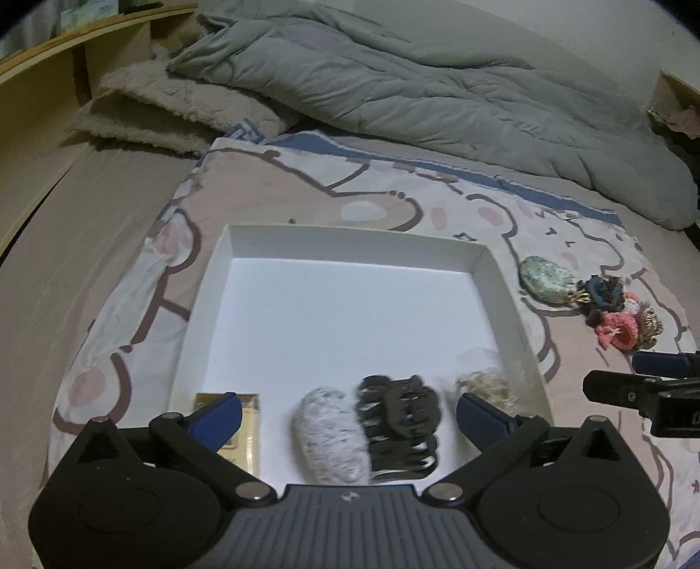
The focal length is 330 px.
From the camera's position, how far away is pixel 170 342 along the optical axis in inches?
11.23

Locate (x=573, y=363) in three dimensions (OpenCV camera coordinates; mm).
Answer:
(282, 54, 340)

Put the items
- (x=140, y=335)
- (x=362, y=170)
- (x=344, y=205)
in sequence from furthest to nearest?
(x=362, y=170) → (x=344, y=205) → (x=140, y=335)

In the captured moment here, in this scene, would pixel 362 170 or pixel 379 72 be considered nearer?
pixel 362 170

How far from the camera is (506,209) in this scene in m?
0.51

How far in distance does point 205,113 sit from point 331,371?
20.37 inches

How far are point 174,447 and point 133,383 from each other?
0.755 ft

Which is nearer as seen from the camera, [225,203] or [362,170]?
[225,203]

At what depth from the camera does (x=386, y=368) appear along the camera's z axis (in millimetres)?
309

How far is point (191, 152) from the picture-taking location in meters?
0.50

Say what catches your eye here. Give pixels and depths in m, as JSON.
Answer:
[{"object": "white shallow box", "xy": [210, 280], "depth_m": 0.297}, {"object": "yellow packet", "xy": [249, 433], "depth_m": 0.229}, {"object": "grey-white knit roll", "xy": [332, 437], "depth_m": 0.221}, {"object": "grey duvet", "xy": [437, 88], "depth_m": 0.636}, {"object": "speckled green pouch", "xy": [546, 285], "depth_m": 0.385}, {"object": "fuzzy beige pillow", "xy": [174, 109], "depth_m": 0.440}]

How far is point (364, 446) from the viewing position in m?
0.23

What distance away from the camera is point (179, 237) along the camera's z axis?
34.9 cm

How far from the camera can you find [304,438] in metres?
0.23

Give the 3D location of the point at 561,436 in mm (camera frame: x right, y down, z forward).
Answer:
(65, 36, 81)

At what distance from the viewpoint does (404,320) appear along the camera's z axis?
34.5cm

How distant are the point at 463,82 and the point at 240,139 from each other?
2.223 ft

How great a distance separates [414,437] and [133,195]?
0.53 meters
